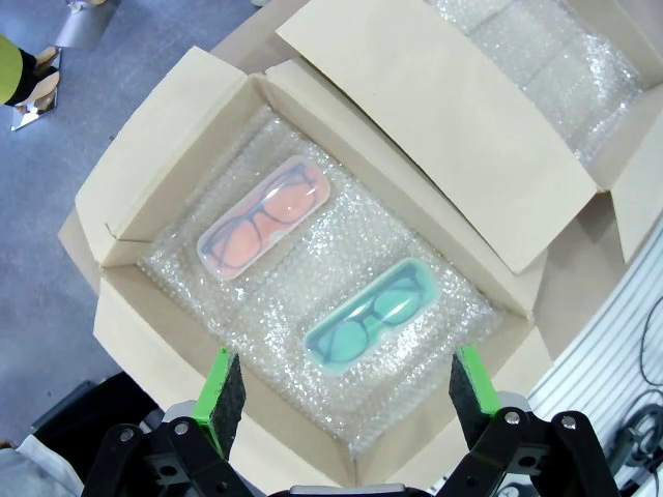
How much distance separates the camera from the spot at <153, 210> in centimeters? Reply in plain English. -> The spot at <153, 210> sits about 35 centimeters away.
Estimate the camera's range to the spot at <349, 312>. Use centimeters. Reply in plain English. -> The spot at <349, 312> sits about 38 centimeters away.
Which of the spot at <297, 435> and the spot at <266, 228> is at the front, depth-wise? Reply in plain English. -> I'd say the spot at <297, 435>.
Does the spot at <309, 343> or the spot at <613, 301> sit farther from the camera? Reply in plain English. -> the spot at <613, 301>
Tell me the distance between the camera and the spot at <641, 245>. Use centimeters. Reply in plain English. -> Around 40 centimeters.
